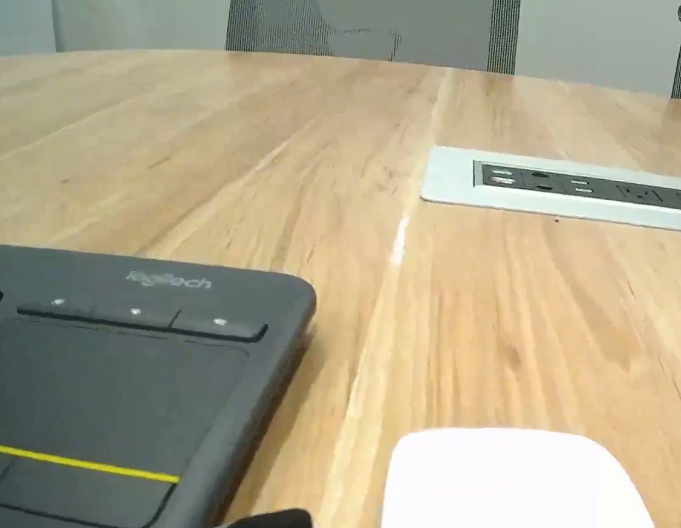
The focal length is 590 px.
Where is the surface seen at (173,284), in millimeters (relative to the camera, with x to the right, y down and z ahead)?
(-53, 6, 197)

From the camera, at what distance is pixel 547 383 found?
0.179 metres

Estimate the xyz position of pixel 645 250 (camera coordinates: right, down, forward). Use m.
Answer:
(0.153, -0.012, 0.282)

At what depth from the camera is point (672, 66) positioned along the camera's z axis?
232.6 cm

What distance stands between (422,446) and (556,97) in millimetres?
676

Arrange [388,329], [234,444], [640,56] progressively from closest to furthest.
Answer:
[234,444], [388,329], [640,56]

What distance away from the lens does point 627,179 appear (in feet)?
1.307

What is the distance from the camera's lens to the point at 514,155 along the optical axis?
434 mm

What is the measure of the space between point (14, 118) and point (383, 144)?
11.75 inches

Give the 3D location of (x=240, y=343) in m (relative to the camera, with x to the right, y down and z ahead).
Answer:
(-0.029, 0.021, 0.170)

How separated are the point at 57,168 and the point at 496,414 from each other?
318 millimetres

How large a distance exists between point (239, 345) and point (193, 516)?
5.7 cm

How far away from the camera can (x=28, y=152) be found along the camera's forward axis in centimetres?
41.3

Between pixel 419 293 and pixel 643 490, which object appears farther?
pixel 419 293

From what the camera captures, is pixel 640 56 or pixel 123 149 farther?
pixel 640 56

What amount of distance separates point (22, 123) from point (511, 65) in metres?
0.702

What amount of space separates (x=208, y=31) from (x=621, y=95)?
227.0cm

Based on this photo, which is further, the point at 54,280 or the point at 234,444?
the point at 54,280

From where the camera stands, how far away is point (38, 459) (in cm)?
13.3

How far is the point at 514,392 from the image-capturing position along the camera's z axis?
0.576 feet

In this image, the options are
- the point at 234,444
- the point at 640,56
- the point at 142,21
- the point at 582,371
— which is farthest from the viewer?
the point at 142,21

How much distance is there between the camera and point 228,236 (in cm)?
28.3

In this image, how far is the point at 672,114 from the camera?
69.7 cm
